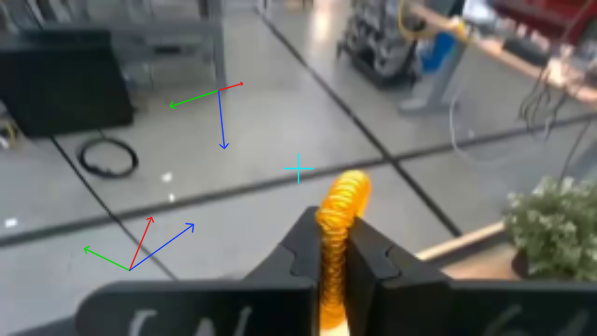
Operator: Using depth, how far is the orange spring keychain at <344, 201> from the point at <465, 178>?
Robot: About 2.34 m apart.
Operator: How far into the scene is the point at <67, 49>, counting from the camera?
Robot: Somewhere near 1.64 m.
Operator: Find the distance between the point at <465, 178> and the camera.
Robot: The point at <465, 178> sits about 2.13 m away.
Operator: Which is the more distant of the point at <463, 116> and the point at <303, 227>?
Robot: Probably the point at <463, 116>.
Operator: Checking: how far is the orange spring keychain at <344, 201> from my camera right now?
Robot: Somewhere near 0.09 m.
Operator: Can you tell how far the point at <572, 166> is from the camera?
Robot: The depth is 1.91 m.
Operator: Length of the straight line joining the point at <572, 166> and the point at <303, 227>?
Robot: It comes to 2.52 m.
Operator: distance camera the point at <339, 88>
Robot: Depth: 2.90 m.
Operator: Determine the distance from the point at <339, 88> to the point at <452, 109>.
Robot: About 1.10 m.
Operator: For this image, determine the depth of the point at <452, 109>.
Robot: It's 2.86 m away.
